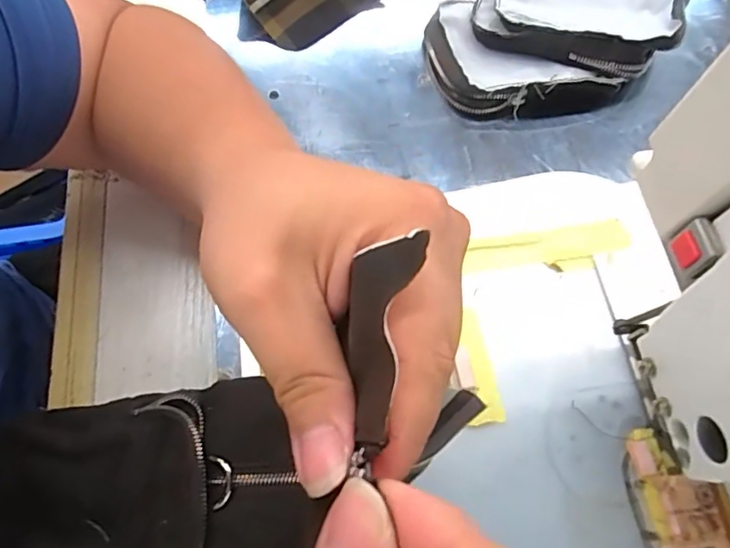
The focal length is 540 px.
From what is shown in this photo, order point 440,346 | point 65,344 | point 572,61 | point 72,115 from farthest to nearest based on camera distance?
point 572,61 > point 65,344 > point 72,115 > point 440,346

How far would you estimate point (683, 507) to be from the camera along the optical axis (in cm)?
28.7

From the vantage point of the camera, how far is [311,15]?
438mm

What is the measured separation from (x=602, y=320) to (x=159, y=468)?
289mm

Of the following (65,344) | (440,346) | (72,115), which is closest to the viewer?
(440,346)

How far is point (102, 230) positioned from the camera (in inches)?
15.63

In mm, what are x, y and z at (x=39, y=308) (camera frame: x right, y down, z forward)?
(-271, 28, 440)

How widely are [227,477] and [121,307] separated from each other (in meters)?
0.151

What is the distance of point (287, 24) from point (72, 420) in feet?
1.098

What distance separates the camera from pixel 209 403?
1.099 feet

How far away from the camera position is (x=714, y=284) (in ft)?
0.676

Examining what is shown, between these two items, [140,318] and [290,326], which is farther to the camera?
[140,318]

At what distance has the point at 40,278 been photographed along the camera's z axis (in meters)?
0.465

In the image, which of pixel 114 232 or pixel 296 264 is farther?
pixel 114 232

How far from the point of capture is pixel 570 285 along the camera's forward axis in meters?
0.365

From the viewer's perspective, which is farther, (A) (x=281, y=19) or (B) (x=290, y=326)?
(A) (x=281, y=19)

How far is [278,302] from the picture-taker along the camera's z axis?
158mm

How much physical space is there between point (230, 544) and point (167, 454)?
0.061m

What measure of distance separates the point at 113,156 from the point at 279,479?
225 mm

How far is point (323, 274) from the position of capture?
16.2 centimetres

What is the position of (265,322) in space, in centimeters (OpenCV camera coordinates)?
(-3.0, 1.4, 15.8)

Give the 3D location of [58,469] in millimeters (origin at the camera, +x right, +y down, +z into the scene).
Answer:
(-180, 114, 312)

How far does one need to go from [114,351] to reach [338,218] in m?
0.274
